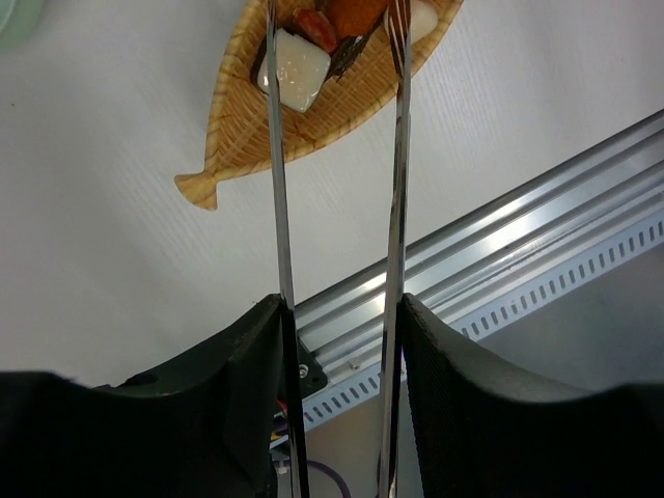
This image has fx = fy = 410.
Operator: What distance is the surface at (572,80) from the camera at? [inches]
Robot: Roughly 12.9 inches from the viewpoint.
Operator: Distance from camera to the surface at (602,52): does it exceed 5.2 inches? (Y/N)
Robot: Y
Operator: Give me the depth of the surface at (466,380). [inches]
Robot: Its depth is about 2.8 inches.
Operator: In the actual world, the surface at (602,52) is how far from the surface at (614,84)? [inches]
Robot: I get 1.2 inches.
